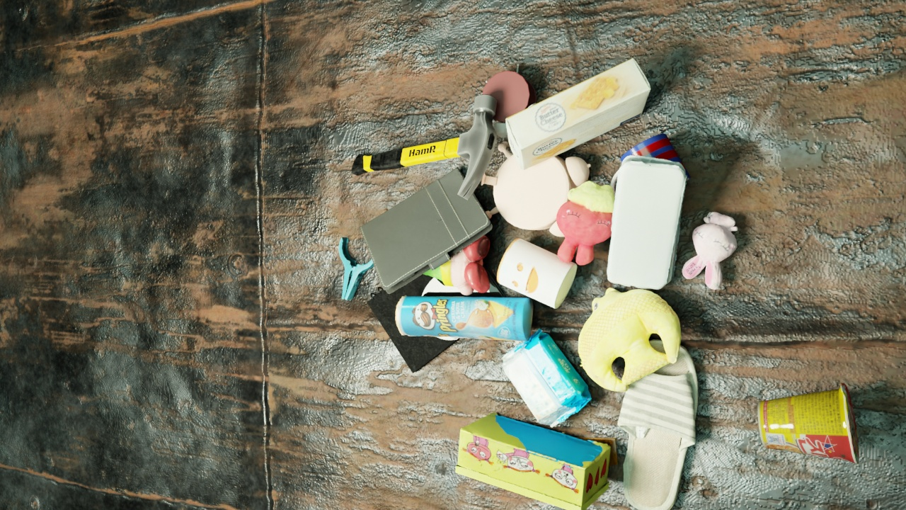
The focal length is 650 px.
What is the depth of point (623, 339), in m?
0.970
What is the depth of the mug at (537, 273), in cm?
105.6
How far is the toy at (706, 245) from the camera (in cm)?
96.0
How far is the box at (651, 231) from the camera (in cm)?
95.9
